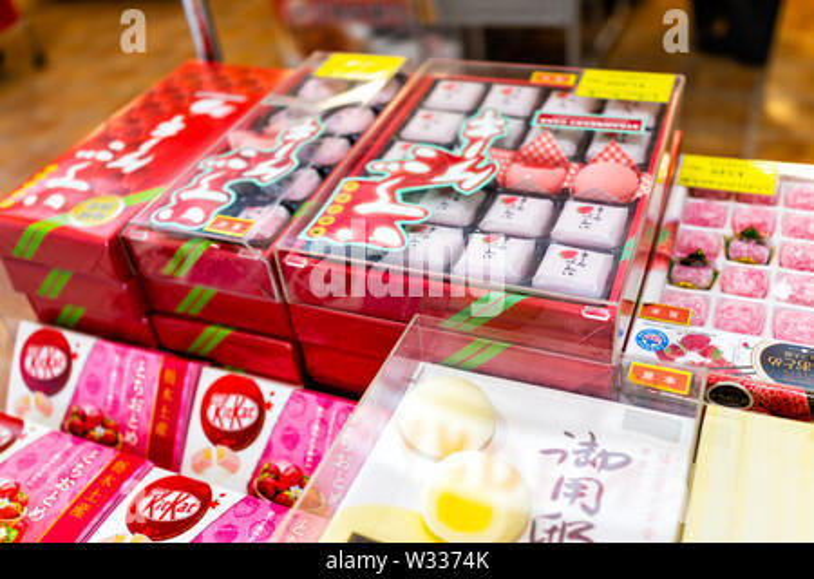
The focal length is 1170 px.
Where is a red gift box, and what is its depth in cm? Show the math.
Pixel: (467, 170)
Edge pixels: (275, 246), (659, 214)
Span in the image = sqrt((659 - 275)**2 + (246 - 214)**2) = 385 px
Actual span ~ 23.8 cm
Depth = focal length * actual span / span in the image = 1170 * 23.8 / 385 = 72.3 cm
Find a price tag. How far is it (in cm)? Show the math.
Pixel: (626, 85)
Edge pixels: (579, 84), (672, 87)
Span in the image = sqrt((672 - 579)**2 + (87 - 84)**2) = 93 px
Actual span ~ 6.5 cm
Depth = focal length * actual span / span in the image = 1170 * 6.5 / 93 = 81.8 cm
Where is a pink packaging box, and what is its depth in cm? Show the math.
Pixel: (187, 514)
Edge pixels: (105, 518), (283, 514)
Span in the image = sqrt((283 - 105)**2 + (518 - 514)**2) = 178 px
Actual span ~ 10.8 cm
Depth = focal length * actual span / span in the image = 1170 * 10.8 / 178 = 71.0 cm
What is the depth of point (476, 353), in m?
0.706
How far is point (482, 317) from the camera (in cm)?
69.7
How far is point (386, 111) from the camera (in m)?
0.853
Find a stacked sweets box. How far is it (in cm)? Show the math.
Pixel: (503, 455)
Edge pixels: (315, 473), (695, 440)
Span in the image = sqrt((695 - 315)**2 + (473 - 440)**2) = 381 px
Actual span ~ 21.3 cm
Depth = focal length * actual span / span in the image = 1170 * 21.3 / 381 = 65.4 cm
